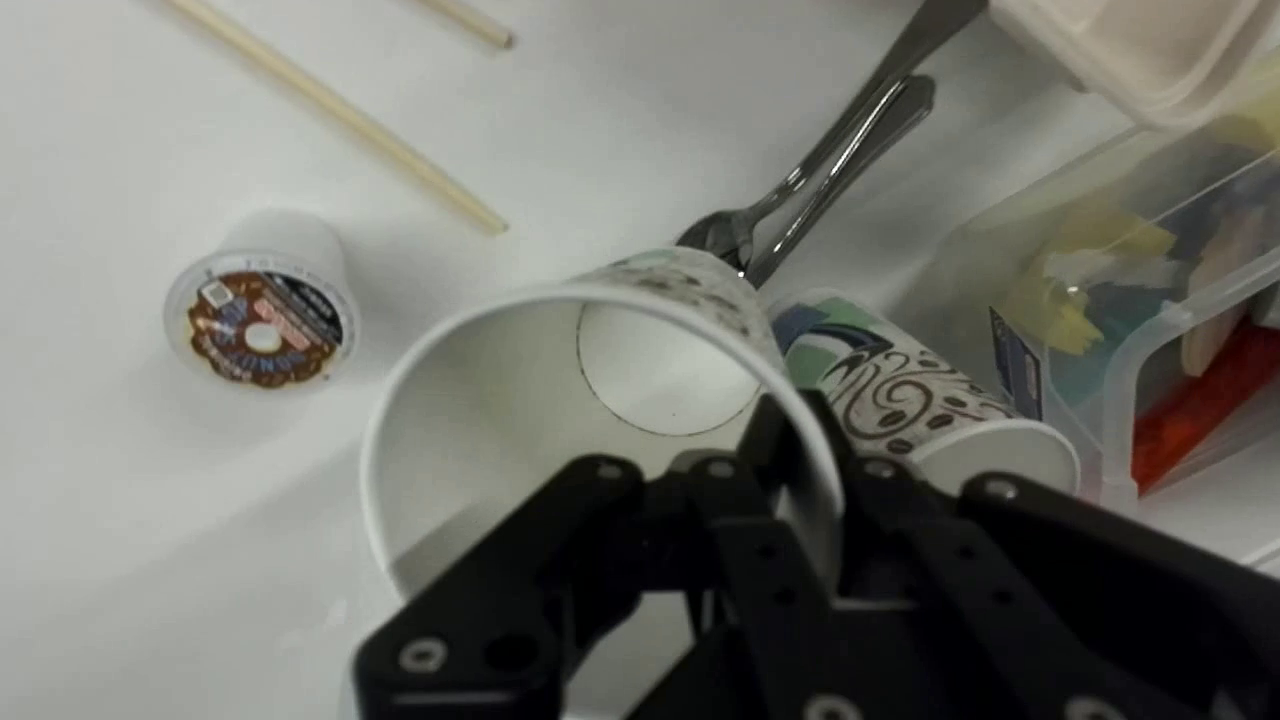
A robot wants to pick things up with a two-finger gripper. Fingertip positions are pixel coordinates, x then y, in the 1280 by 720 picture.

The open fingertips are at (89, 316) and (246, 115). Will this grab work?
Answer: No

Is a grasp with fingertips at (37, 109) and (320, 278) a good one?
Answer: No

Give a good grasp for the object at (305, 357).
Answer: [[144, 247], [395, 316]]

